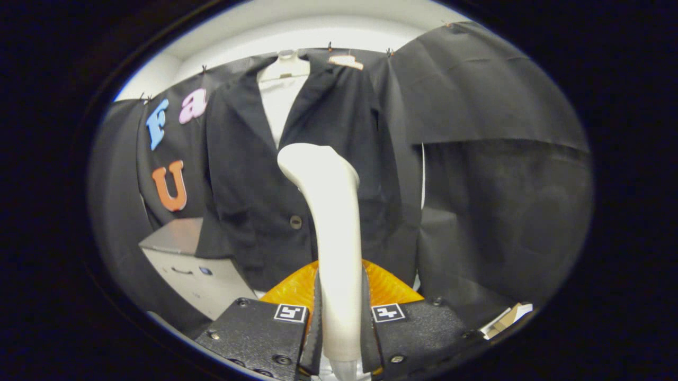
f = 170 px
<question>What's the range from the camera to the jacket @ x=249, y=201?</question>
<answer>Close to 27.6 cm.</answer>
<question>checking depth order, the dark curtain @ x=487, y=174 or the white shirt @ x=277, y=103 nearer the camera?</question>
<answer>The white shirt is the nearer one.</answer>
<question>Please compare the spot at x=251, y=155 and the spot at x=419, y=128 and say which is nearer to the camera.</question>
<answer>The spot at x=251, y=155, it seems.</answer>
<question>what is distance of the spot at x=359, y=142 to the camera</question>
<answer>I'd estimate 32.2 cm.</answer>
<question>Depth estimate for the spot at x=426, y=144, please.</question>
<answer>Roughly 79.3 cm.</answer>
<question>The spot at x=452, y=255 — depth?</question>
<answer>Roughly 69.6 cm.</answer>
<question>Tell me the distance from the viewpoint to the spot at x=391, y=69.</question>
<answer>73.8 cm or so.</answer>
